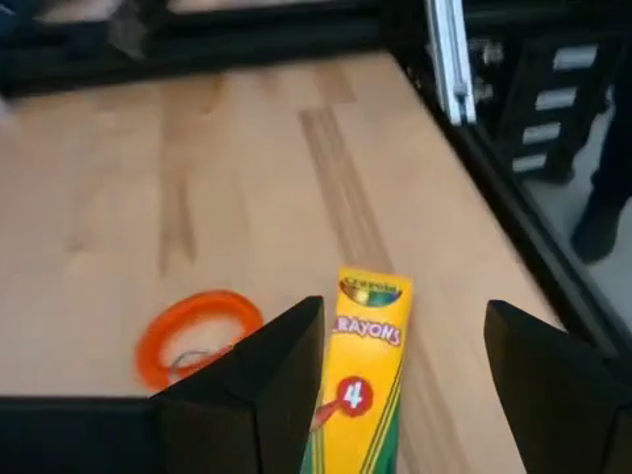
To get the tool pointing straight at the crayon box at (361, 375), which way do I go and by how much, in centimeters? Answer in a sentence.
The lateral and vertical move bringing the gripper in line with the crayon box at (361, 375) is 1.0 cm left and 5.3 cm down.
Along the approach vector, what's the offset from the TCP to the crayon box at (361, 375), in centimeters? Answer in a sentence.
Projected onto the approach axis, the distance from the fingertips to the crayon box at (361, 375) comes to 4.5 cm.
